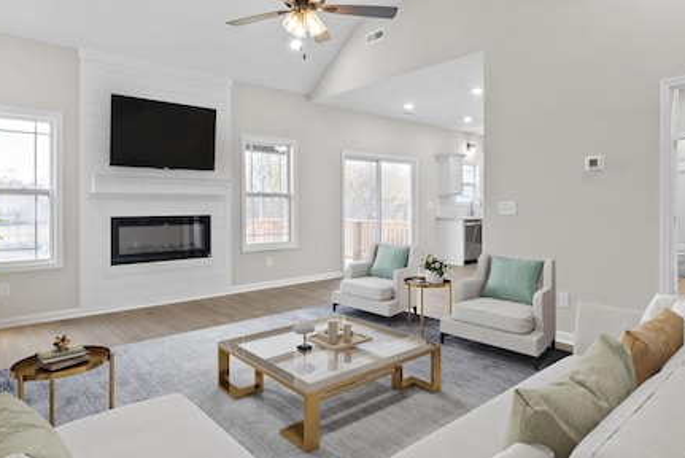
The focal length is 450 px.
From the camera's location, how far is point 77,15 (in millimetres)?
4599

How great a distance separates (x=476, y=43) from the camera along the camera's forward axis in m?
4.51

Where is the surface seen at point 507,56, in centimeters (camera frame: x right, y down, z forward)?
(164, -171, 427)

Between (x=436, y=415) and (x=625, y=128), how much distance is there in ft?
9.00

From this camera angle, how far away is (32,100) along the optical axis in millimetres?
4781

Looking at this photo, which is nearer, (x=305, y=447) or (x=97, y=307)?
(x=305, y=447)

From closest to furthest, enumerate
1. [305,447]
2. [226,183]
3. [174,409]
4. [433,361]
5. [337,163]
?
[174,409] → [305,447] → [433,361] → [226,183] → [337,163]

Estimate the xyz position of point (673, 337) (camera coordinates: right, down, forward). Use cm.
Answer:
(124, 40, 165)

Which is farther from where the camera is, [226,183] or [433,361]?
[226,183]

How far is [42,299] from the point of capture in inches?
194

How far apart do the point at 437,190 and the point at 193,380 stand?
6344mm

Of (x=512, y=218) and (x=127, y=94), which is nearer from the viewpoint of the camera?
(x=512, y=218)

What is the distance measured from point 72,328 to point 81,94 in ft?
8.13

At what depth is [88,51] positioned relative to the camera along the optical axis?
497cm

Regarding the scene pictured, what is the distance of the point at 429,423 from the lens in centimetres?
263

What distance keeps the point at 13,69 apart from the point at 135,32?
123 centimetres

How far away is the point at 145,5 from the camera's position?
4719 mm

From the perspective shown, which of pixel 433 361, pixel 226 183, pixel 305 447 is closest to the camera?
pixel 305 447

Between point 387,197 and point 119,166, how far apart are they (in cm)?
442

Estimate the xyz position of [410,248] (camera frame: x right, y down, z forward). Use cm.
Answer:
(75, 20, 487)

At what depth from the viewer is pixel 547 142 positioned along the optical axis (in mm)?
4039

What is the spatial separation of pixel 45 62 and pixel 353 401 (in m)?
4.68

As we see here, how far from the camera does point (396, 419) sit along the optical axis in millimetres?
2703
